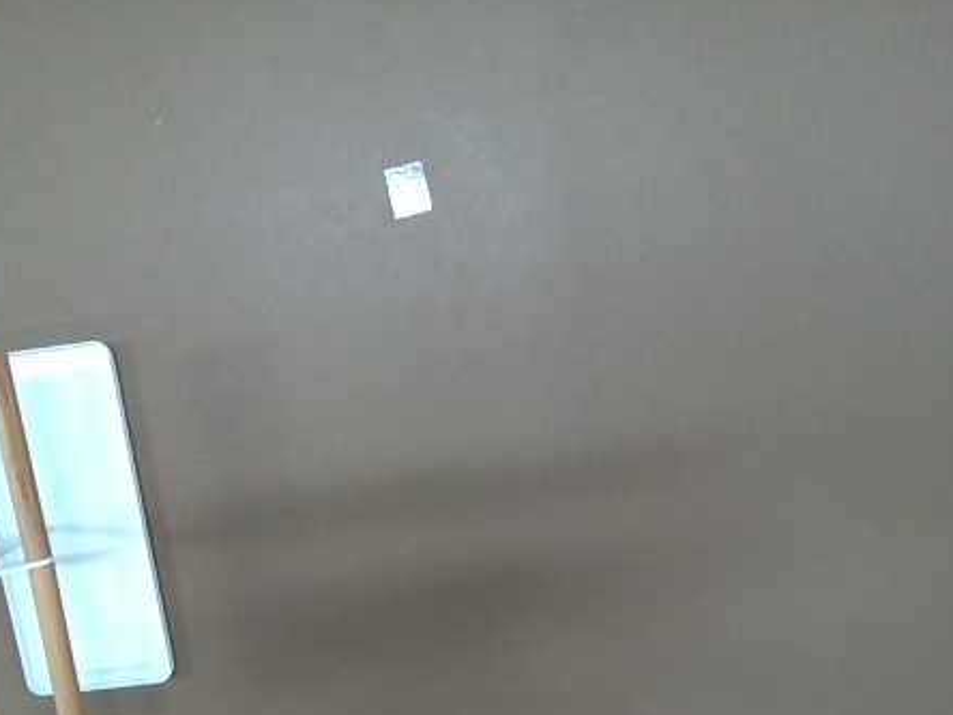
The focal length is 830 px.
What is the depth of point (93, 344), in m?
0.55
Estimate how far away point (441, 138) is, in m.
0.52
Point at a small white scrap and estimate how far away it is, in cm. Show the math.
Location: (411, 190)
Edges: (402, 166), (414, 216)
Apparent size = √((414 - 402)² + (216 - 166)²) = 51 px
Actual size ≈ 3.2 cm
Depth = focal length × actual size / apparent size = 830 × 3.2 / 51 = 52.1 cm
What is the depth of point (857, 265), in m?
0.53
